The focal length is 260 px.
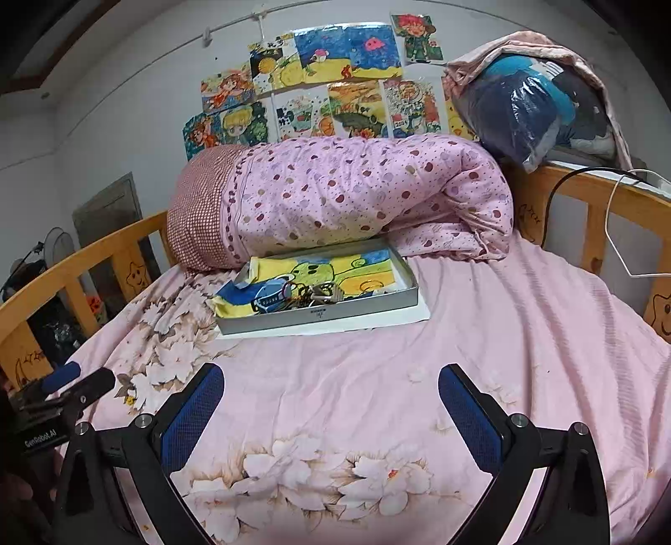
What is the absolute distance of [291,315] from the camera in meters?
0.40

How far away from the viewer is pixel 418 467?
17.3 cm

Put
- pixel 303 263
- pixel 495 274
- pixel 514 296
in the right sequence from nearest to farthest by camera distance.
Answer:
1. pixel 514 296
2. pixel 495 274
3. pixel 303 263

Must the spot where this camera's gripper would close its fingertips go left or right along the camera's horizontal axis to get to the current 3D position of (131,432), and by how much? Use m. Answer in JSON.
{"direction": "left", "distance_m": 0.066}

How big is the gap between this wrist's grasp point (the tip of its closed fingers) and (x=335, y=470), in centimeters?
13.4

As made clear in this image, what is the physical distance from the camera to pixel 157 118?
3.257 feet

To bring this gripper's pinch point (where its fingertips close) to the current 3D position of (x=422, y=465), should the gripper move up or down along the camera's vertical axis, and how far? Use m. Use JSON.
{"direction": "down", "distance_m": 0.112}

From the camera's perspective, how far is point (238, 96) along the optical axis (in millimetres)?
969

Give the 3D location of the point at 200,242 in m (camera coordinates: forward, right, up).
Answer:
(0.616, -0.348, 0.132)

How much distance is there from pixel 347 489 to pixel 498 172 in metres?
0.59

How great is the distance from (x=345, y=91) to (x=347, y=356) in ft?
4.02

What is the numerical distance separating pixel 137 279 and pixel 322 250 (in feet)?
1.81

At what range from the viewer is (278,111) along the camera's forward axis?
1.02m

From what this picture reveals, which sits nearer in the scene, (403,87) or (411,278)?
(411,278)

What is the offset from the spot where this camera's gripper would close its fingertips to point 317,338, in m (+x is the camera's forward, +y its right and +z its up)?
(0.246, -0.021, -0.032)

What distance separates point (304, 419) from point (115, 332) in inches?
18.51

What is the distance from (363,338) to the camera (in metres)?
0.36

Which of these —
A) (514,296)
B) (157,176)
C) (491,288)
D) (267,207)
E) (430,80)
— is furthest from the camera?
(157,176)

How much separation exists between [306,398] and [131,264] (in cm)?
66.2

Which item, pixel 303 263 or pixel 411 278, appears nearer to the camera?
pixel 411 278

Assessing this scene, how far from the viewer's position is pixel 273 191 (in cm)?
57.3

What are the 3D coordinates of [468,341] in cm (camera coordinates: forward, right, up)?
(29.4, 17.6, -6.3)

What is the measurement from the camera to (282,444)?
8.81 inches

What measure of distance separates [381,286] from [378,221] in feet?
0.47

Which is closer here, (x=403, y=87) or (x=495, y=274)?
(x=495, y=274)

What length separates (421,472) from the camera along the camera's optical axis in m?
0.17

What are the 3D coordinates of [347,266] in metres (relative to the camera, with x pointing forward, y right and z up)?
(0.565, 0.037, 0.056)
